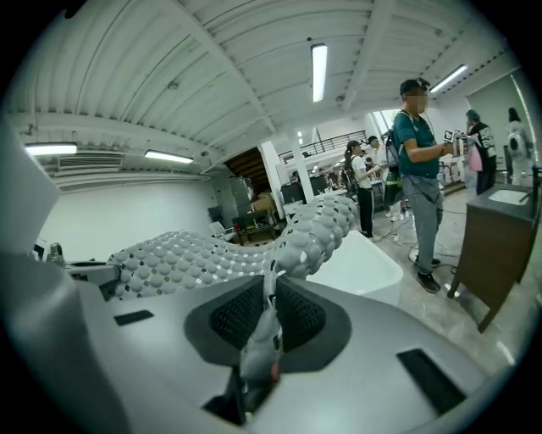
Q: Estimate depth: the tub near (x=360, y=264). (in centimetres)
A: About 64.8 centimetres.
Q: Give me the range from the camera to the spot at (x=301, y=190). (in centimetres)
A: About 347.9 centimetres.
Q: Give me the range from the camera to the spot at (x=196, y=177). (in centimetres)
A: About 384.0 centimetres.
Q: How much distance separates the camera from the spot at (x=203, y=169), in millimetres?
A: About 3761 millimetres.
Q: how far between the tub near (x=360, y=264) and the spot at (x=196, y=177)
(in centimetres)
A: About 466.2 centimetres.
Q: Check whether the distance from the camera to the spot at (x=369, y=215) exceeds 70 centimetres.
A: Yes.
